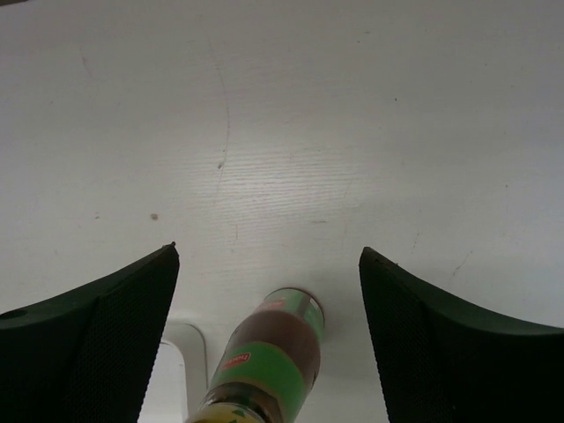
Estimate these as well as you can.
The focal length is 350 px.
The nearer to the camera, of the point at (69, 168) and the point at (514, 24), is the point at (514, 24).
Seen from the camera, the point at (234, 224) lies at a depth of 29 centimeters.
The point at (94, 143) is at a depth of 31 centimeters.
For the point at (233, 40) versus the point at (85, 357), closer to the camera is the point at (85, 357).
